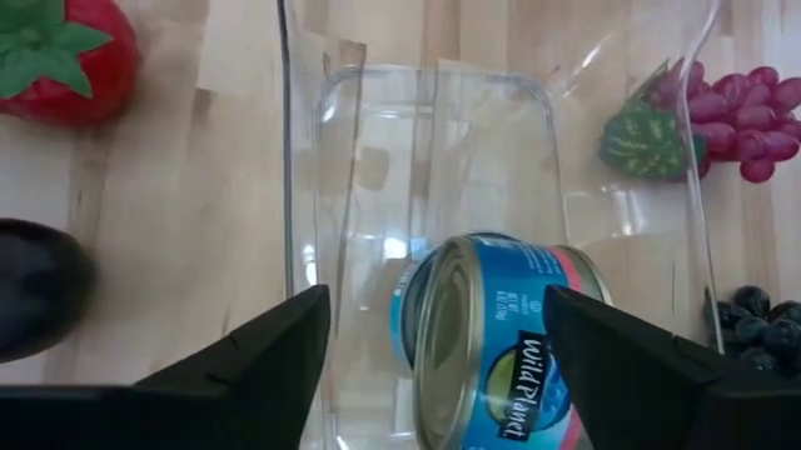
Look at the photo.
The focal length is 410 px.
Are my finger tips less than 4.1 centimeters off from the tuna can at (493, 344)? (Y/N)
Y
